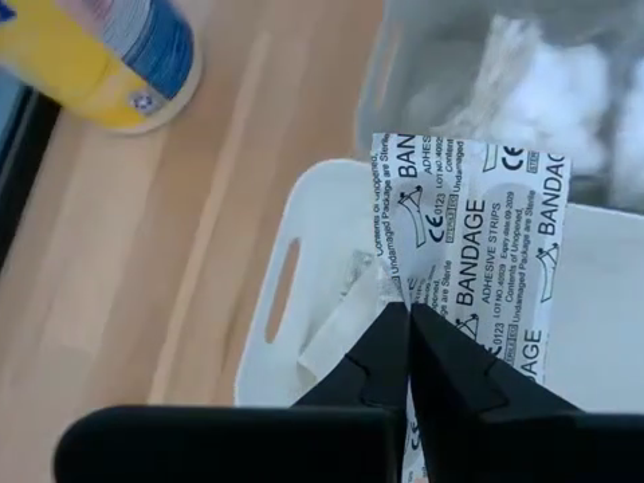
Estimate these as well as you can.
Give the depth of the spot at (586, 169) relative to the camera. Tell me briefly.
Approximately 21.3 cm.

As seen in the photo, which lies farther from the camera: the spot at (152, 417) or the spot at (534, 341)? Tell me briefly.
Farther: the spot at (534, 341)

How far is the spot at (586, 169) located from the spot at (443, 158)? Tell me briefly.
roughly 14.9 cm

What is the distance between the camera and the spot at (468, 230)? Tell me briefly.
I'd estimate 11.0 cm.

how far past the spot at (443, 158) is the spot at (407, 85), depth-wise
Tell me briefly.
The spot at (407, 85) is 18.4 cm farther back.

